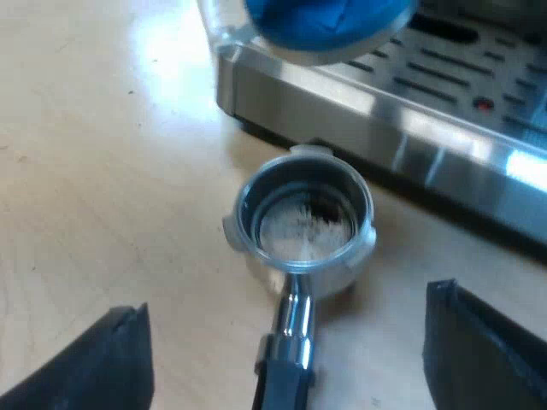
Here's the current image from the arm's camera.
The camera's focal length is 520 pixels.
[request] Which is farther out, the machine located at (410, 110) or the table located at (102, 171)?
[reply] Probably the table.
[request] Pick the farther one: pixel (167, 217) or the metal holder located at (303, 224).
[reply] Pixel (167, 217), I'd say.
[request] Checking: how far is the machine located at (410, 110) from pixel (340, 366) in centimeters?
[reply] They're about 13.3 cm apart.
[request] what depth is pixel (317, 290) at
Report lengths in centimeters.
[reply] Estimated at 22.6 cm.
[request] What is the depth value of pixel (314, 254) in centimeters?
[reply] About 23.3 cm from the camera.
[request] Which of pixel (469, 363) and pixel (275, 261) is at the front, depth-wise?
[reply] The closer one is pixel (469, 363).
